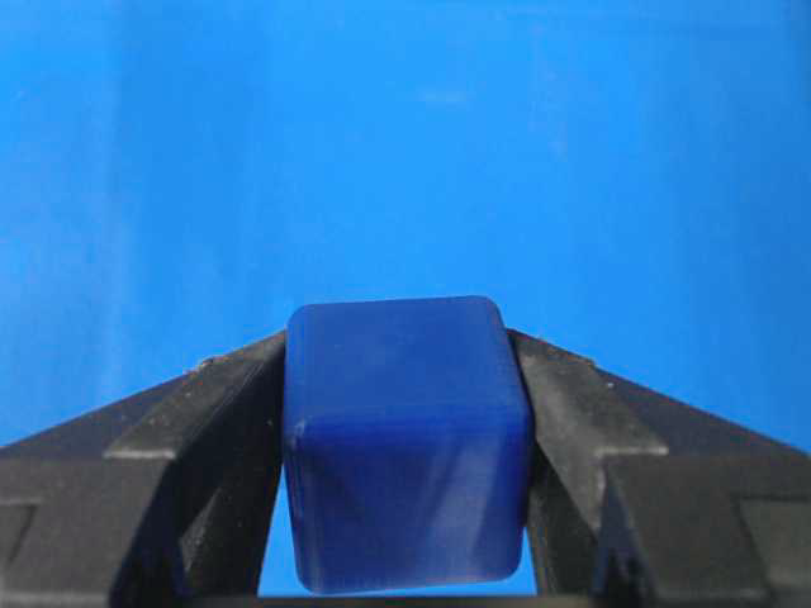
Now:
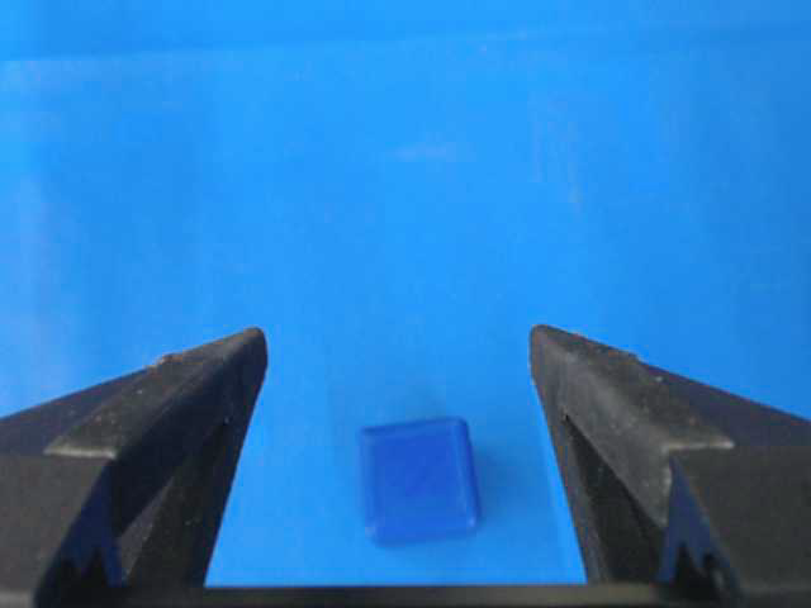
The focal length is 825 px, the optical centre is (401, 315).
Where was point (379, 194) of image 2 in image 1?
[388, 77]
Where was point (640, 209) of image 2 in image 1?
[606, 113]
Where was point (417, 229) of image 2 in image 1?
[418, 110]
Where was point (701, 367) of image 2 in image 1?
[639, 246]
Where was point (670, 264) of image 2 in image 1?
[625, 160]
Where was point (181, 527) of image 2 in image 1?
on the gripper
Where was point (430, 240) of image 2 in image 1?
[428, 120]
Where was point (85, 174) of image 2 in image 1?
[133, 32]
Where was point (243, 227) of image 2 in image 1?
[270, 92]
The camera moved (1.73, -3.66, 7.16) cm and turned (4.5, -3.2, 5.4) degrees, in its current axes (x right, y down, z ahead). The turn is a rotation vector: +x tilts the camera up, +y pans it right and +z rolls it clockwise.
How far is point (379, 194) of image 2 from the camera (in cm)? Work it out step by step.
Match in image 1: (388, 77)
Lens distortion: small
Without the rotation = (388, 77) rotated by (-4.5, 3.2, -5.4) degrees = (415, 146)
Shift in y = 146 − 194 = -48 px
Pixels from centre = 146 − 315 = -169 px
Depth = (focal length × move down − pixels from centre × move ahead) / shift = (825 × (-3.66) − (-169) × 7.16) / (-48) = (-3019.5 − (-1210.04)) / (-48) = -1809.46 / (-48) = 37.7 cm
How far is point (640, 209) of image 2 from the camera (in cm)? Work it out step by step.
Match in image 1: (606, 113)
Lens distortion: small
Without the rotation = (606, 113) rotated by (-4.5, 3.2, -5.4) degrees = (635, 158)
Shift in y = 158 − 209 = -51 px
Pixels from centre = 158 − 315 = -157 px
Depth = (focal length × move down − pixels from centre × move ahead) / shift = (825 × (-3.66) − (-157) × 7.16) / (-51) = (-3019.5 − (-1124.12)) / (-51) = -1895.38 / (-51) = 37.2 cm
